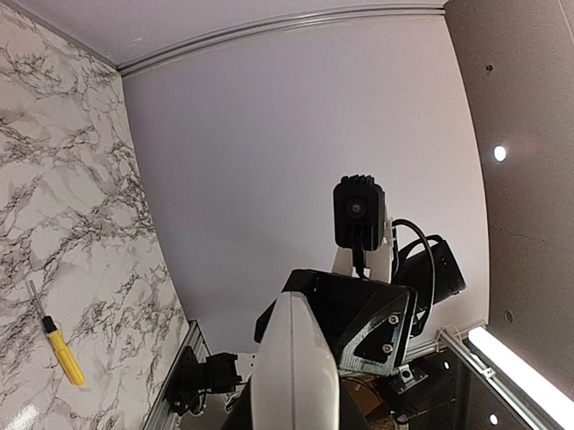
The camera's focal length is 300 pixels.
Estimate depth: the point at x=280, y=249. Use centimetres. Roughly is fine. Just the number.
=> 78
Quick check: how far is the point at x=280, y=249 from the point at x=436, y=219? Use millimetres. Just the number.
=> 448
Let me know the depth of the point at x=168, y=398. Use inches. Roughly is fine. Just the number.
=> 20
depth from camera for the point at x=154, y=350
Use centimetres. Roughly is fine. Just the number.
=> 53
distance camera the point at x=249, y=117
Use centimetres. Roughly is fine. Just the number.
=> 72
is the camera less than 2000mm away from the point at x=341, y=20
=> Yes.
